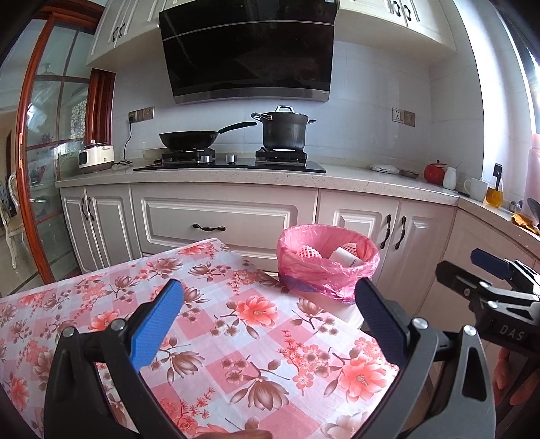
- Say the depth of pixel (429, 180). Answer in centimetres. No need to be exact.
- 87 centimetres.
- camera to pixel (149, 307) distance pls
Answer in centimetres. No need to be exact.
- 8 centimetres.
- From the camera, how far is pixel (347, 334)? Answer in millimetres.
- 302 millimetres.
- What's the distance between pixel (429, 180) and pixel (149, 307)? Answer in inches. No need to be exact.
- 49 inches.
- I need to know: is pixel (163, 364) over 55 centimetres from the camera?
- No.
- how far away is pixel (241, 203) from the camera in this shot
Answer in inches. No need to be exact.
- 27 inches.
